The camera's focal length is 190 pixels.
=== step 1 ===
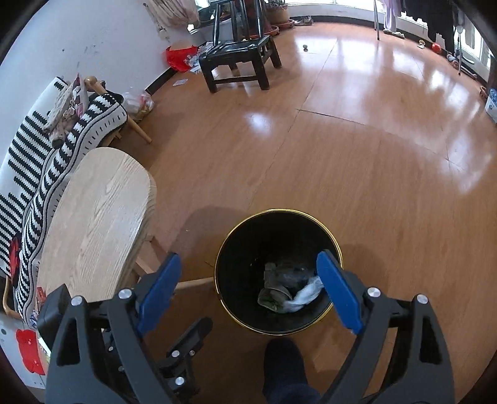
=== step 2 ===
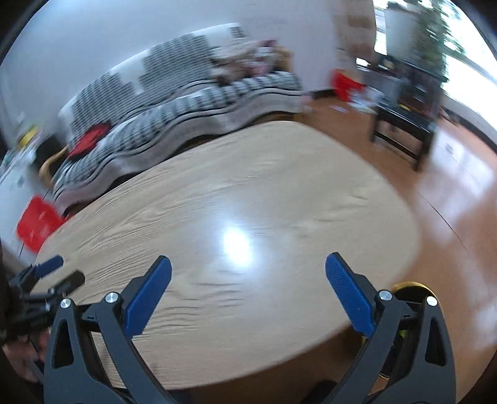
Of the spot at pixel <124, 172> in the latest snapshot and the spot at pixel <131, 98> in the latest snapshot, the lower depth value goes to the spot at pixel <124, 172> in the latest snapshot.
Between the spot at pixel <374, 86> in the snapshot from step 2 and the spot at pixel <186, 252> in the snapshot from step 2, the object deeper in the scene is the spot at pixel <374, 86> in the snapshot from step 2.
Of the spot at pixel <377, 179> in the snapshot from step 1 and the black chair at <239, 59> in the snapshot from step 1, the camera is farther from the black chair at <239, 59> in the snapshot from step 1.
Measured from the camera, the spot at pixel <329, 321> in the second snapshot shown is 18.0 cm away.
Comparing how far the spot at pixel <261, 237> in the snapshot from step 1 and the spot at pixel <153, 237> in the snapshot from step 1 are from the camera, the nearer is the spot at pixel <261, 237> in the snapshot from step 1.
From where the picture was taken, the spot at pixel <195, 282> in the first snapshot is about 49.1 cm away.
